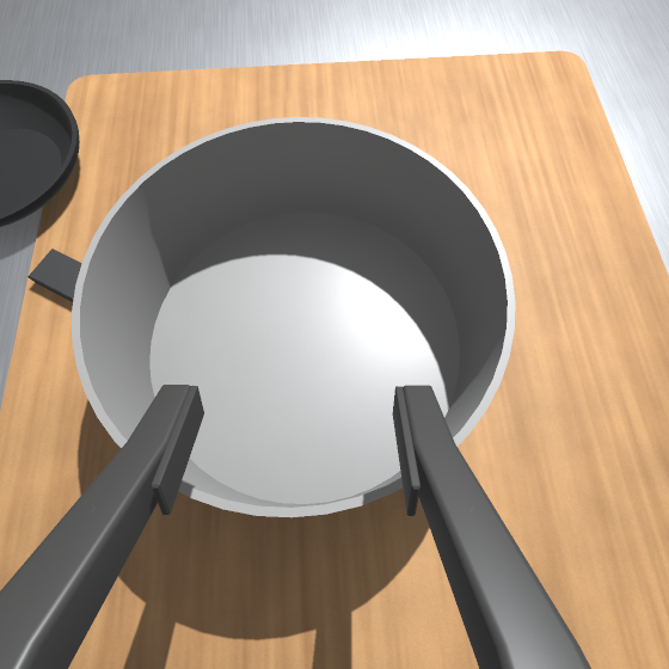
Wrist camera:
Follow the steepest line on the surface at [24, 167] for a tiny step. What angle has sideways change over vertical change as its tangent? 90°
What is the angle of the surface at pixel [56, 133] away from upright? 56°
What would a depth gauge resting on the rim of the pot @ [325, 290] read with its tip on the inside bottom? 58 millimeters
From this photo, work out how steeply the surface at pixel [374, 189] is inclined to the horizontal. 89°
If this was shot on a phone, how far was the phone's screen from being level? 21°
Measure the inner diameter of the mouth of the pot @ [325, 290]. 148 millimeters
